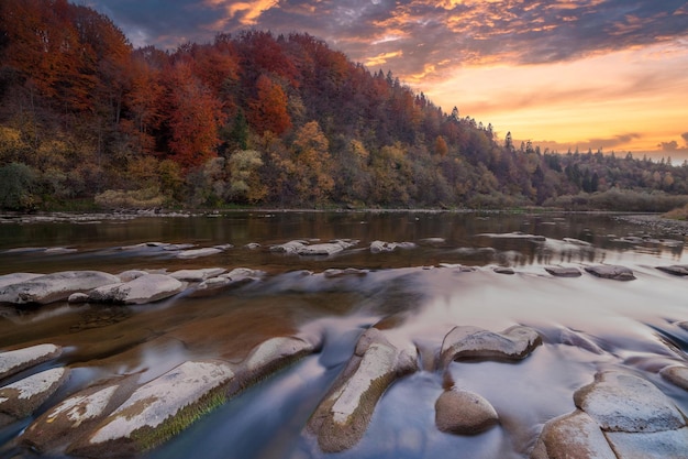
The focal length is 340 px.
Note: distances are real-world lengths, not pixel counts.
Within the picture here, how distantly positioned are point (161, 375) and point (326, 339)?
3.18 m

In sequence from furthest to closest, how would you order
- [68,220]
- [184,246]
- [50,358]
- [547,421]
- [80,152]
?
[80,152]
[68,220]
[184,246]
[50,358]
[547,421]

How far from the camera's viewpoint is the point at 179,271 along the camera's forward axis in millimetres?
11102

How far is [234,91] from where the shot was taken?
71.6 metres

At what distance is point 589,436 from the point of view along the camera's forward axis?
12.3 ft

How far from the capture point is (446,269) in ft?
46.4

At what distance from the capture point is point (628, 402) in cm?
434

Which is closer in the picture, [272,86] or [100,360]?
[100,360]

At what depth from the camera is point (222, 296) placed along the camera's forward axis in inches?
372

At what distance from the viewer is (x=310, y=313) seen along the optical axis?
864 centimetres

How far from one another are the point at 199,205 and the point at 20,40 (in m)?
33.8

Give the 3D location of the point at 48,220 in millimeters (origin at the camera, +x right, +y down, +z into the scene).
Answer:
(-25804, -769, 29453)

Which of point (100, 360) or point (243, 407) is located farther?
point (100, 360)

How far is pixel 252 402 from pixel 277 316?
3.37 meters

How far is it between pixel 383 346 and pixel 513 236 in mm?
25085

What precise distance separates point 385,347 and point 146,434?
12.0ft

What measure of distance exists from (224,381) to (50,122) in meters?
55.1

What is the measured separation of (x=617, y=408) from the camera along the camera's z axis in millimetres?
4246

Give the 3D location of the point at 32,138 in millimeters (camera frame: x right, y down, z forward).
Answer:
(-36482, -10681, 39438)

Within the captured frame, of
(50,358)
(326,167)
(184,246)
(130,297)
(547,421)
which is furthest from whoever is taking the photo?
(326,167)

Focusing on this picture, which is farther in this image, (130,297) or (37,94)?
(37,94)

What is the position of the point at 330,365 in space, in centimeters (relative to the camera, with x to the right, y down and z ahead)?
(-24, 242, 599)

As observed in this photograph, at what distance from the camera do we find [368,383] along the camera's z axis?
492cm
